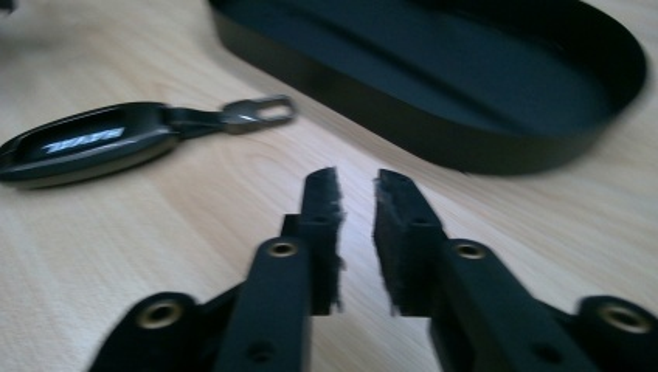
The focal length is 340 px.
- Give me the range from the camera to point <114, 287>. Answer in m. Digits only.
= 0.139
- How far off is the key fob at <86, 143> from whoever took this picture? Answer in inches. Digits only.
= 6.8
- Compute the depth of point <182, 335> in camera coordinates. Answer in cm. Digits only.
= 5.3
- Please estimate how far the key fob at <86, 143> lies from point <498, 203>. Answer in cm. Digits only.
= 20.8
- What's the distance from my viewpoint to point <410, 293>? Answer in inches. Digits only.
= 3.1
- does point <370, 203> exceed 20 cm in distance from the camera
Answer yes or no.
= no
